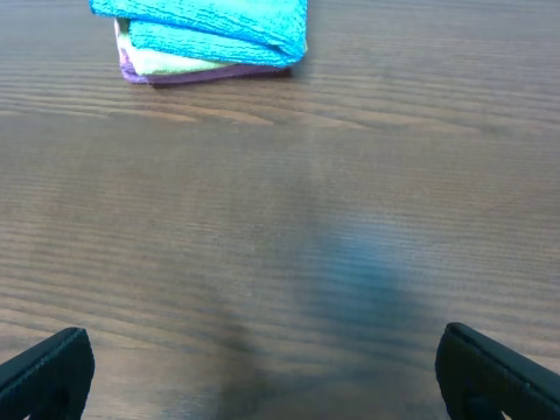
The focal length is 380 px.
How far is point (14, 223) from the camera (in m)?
0.251
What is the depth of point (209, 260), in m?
0.229
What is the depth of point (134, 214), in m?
0.252
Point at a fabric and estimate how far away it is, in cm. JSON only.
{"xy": [229, 30], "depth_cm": 27.9}
